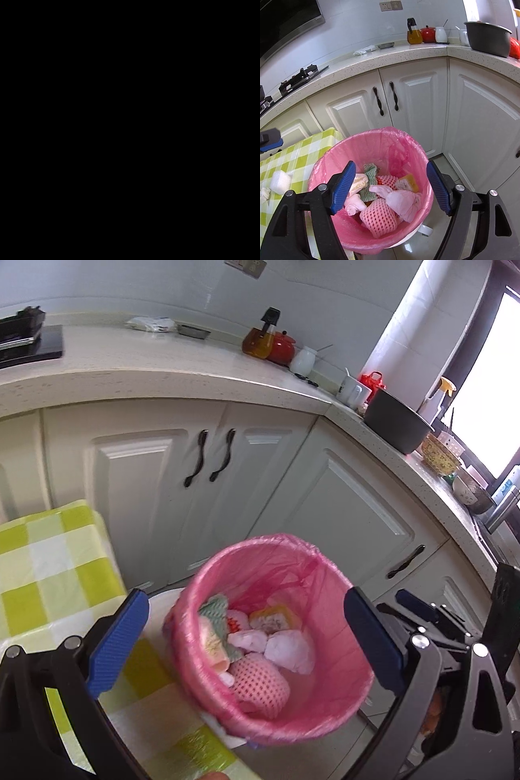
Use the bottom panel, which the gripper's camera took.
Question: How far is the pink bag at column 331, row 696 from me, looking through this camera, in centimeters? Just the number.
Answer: 24.3

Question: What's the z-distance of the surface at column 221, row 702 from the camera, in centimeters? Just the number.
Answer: 15.4

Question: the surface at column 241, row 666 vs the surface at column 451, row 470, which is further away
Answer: surface at column 451, row 470

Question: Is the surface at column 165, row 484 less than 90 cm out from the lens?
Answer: Yes

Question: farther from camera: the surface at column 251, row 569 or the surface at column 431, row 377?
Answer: surface at column 431, row 377

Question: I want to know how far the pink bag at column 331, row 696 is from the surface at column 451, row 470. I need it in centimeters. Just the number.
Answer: 70.8

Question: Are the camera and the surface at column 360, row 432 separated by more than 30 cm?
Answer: Yes

